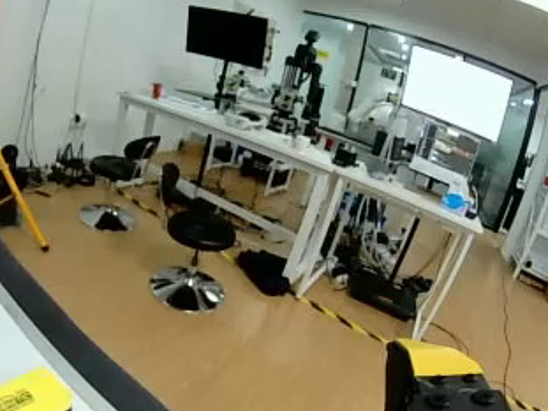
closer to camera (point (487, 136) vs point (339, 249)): point (487, 136)
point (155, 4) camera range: 2.90 m
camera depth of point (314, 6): 5.76 m
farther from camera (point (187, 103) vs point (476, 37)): point (476, 37)
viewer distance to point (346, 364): 1.62 m
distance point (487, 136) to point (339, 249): 1.30 m
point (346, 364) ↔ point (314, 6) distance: 5.84 m
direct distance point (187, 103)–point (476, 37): 4.66 m
